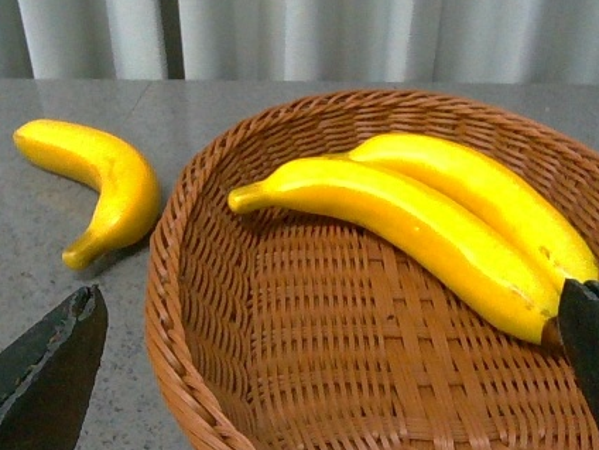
(1) How far in front of the tool tip does the banana basket at x=341, y=364 sit along the gripper's axis, ignoring sideways offset?
Solution: 117 millimeters
(2) Lateral offset direction of the banana basket at x=341, y=364 relative to the TCP: left or right?
Solution: Right
(3) To aim the TCP right at the banana basket at x=341, y=364, is that up or down in the image?
Solution: Down
